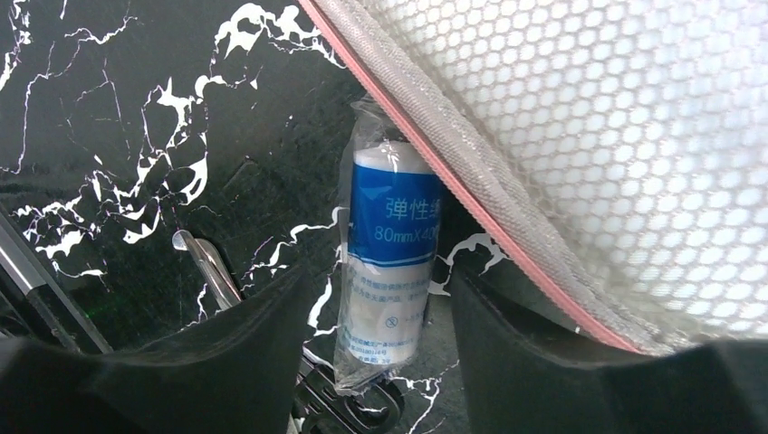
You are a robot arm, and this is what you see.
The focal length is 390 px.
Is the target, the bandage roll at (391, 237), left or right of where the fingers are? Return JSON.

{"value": "right"}

